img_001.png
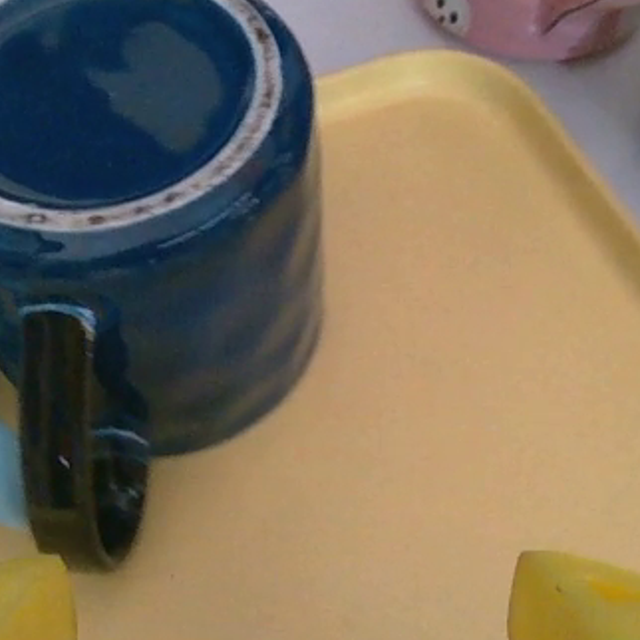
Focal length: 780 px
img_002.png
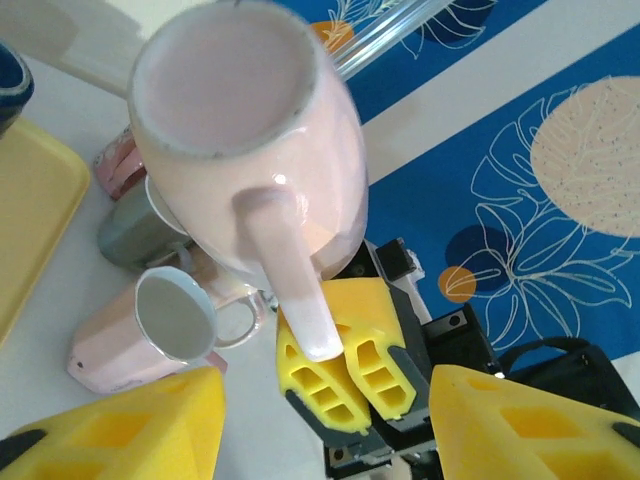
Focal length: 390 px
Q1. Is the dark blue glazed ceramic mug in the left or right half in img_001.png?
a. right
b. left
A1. b

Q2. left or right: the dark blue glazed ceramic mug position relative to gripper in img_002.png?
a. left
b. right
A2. a

